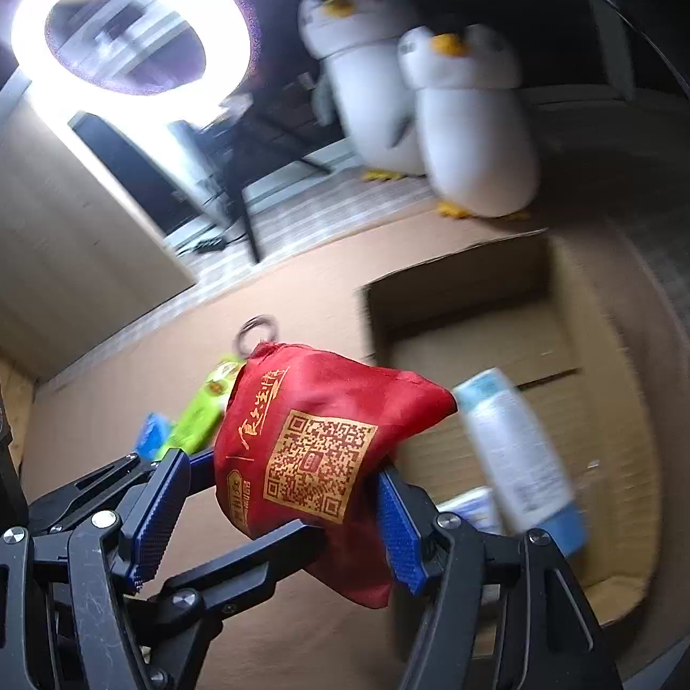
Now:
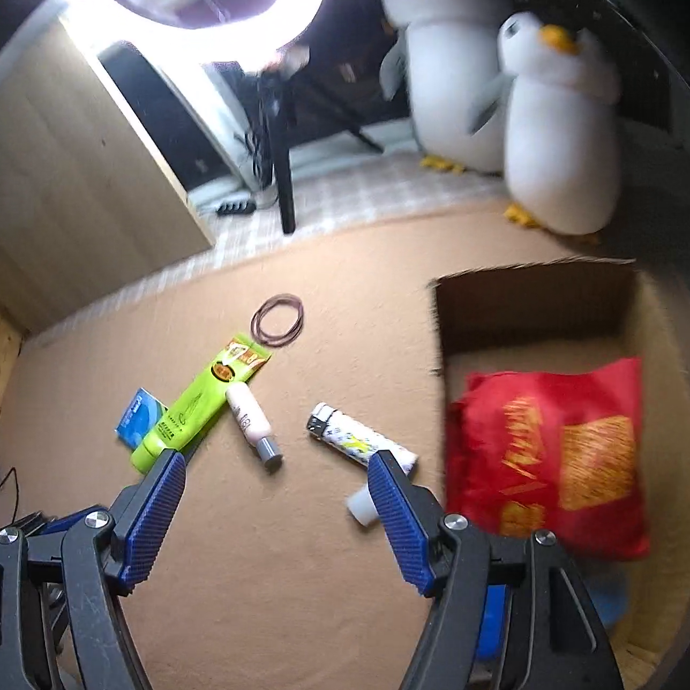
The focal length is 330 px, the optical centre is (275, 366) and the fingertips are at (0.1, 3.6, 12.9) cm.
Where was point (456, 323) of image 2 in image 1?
[393, 316]
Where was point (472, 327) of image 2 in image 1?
[410, 317]
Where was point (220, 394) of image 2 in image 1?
[216, 406]
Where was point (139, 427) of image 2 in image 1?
[153, 445]
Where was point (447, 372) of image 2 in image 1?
[391, 358]
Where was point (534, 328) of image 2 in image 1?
[468, 307]
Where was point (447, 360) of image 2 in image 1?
[391, 348]
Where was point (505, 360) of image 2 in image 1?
[446, 339]
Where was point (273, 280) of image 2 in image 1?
[249, 305]
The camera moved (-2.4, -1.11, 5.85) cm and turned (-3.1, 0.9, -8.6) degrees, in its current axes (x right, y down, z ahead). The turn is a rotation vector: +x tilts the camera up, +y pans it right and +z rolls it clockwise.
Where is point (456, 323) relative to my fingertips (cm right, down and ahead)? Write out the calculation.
Match in image 1: (393, 316)
Lens distortion: too large to triangulate
Depth by eye ≈ 20.8 cm
Right of the camera ≈ 12.9 cm
Down from the camera ≈ -3.1 cm
Offset = (right, down, depth) - fingertips = (12.9, -3.1, 20.8) - (0.1, 3.6, 12.9) = (12.8, -6.7, 7.9) cm
Between the fingers? no
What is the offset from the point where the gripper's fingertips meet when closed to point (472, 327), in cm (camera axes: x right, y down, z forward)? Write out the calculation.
Match in image 1: (410, 317)
Lens distortion: too large to triangulate
Depth by eye ≈ 20.7 cm
Right of the camera ≈ 14.3 cm
Down from the camera ≈ -2.8 cm
Offset = (right, down, depth) - fingertips = (14.3, -2.8, 20.7) - (0.1, 3.6, 12.9) = (14.2, -6.4, 7.8) cm
Between the fingers? no
